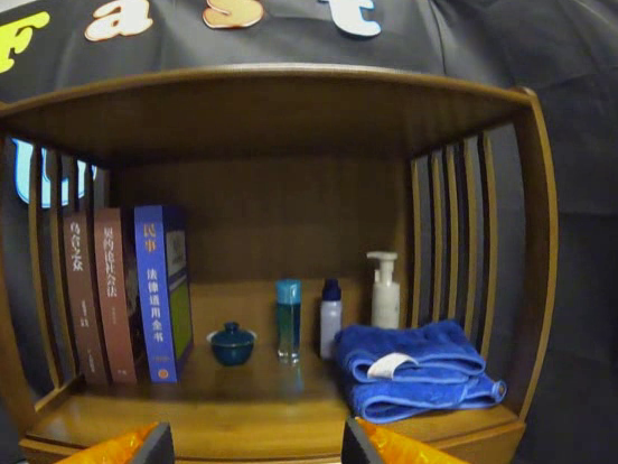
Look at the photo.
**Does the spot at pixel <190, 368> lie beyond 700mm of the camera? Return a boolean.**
False

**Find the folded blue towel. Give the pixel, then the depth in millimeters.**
<412, 369>, 357mm

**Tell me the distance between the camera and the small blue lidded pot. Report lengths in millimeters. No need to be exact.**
Around 487mm

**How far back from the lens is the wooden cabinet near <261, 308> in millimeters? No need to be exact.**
Around 639mm

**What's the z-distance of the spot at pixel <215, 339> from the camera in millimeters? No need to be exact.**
Around 502mm

